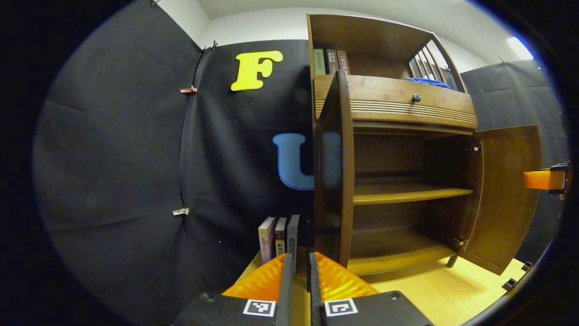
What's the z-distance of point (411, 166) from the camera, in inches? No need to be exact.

Approx. 29 in.

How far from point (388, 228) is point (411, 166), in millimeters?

Approx. 377 mm.

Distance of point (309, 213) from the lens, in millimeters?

Approx. 903 mm.

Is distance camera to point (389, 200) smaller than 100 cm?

Yep.

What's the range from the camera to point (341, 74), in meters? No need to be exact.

Approx. 0.16 m.

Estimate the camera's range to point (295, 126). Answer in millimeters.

Approx. 884 mm.

